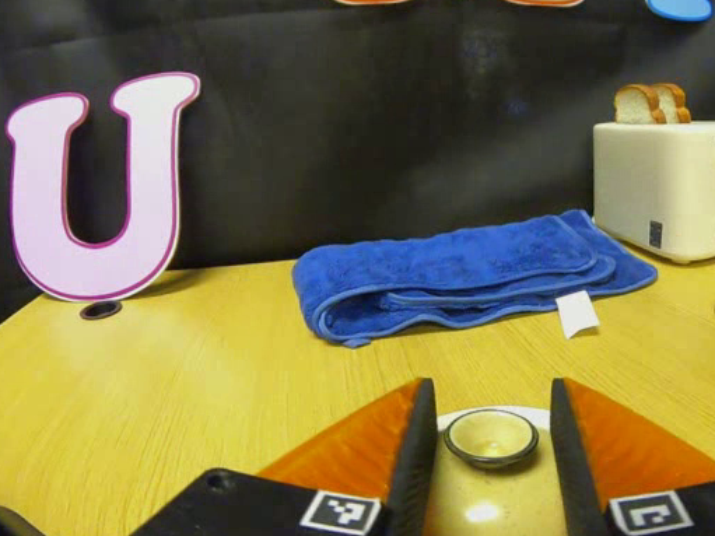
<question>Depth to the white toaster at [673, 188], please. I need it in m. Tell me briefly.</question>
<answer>Estimated at 0.441 m.</answer>
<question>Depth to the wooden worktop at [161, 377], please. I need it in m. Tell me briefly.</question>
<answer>Estimated at 0.380 m.</answer>
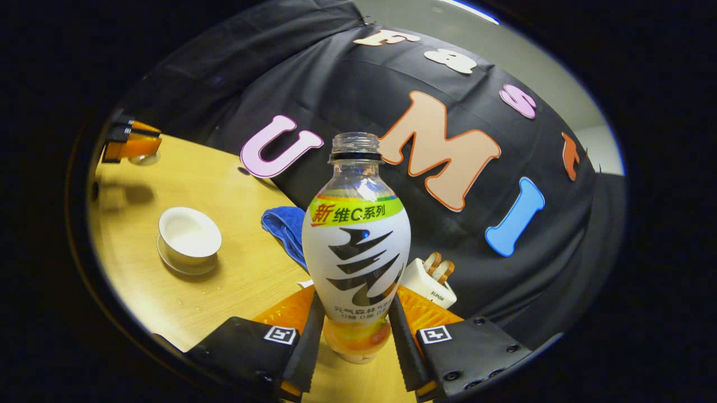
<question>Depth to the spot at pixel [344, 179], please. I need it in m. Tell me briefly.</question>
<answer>Estimated at 0.101 m.</answer>
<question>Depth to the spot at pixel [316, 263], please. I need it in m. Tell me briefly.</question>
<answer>Estimated at 0.093 m.</answer>
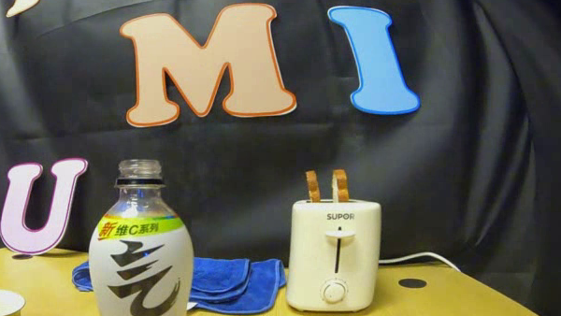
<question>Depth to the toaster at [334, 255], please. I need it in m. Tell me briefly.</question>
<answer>Estimated at 0.441 m.</answer>
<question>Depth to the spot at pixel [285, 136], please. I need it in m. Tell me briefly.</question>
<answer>Estimated at 0.763 m.</answer>
